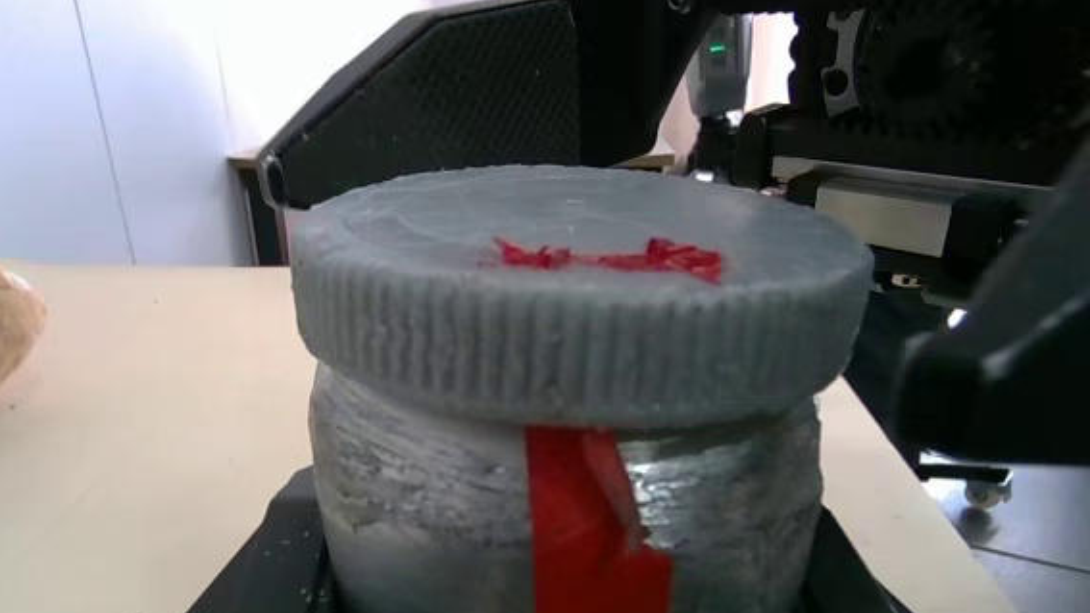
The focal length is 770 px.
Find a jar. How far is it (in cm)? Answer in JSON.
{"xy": [571, 602], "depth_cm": 5.7}
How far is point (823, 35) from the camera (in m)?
0.11
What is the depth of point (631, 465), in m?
0.06
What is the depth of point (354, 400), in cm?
6.0
